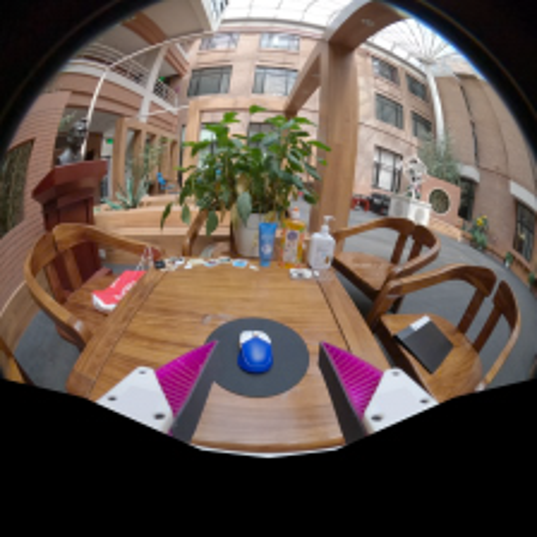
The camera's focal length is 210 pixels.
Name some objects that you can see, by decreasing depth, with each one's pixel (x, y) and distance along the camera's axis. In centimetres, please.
1. wooden chair: [221, 245], 145.5 cm
2. wooden chair: [370, 274], 115.6 cm
3. white pump bottle: [320, 255], 74.9 cm
4. blue tube: [267, 231], 72.3 cm
5. yellow bottle: [293, 228], 70.3 cm
6. red paper bag: [106, 300], 63.1 cm
7. black notebook: [423, 339], 61.7 cm
8. round black mouse pad: [291, 351], 40.6 cm
9. blue computer mouse: [255, 356], 34.9 cm

